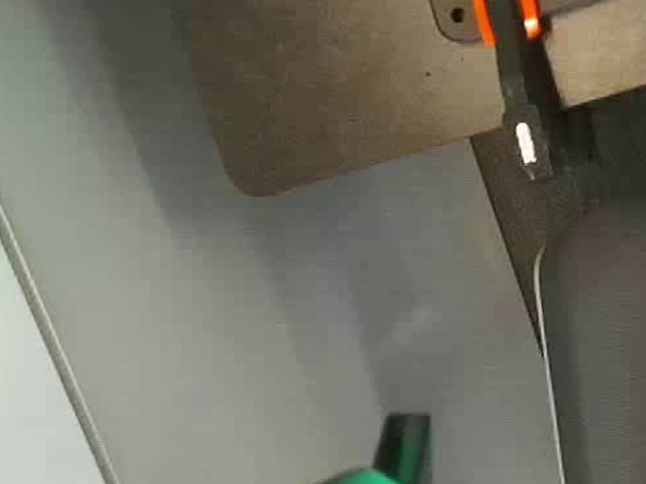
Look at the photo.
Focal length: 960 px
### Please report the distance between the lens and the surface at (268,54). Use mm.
653 mm.

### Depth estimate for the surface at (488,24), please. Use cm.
The camera is 57.0 cm from the surface at (488,24).

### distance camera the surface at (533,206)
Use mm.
Depth: 1235 mm.

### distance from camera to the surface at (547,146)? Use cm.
It's 55.5 cm away.

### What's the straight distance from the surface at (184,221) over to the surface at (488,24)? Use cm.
About 26.6 cm.

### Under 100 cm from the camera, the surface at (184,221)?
yes

